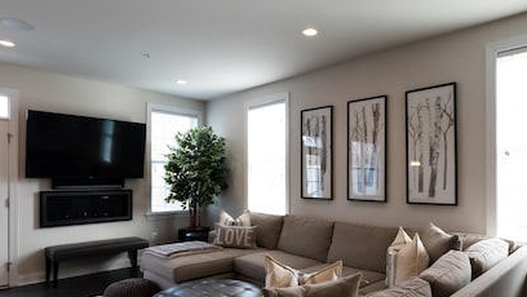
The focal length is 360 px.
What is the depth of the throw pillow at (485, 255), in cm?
246.7
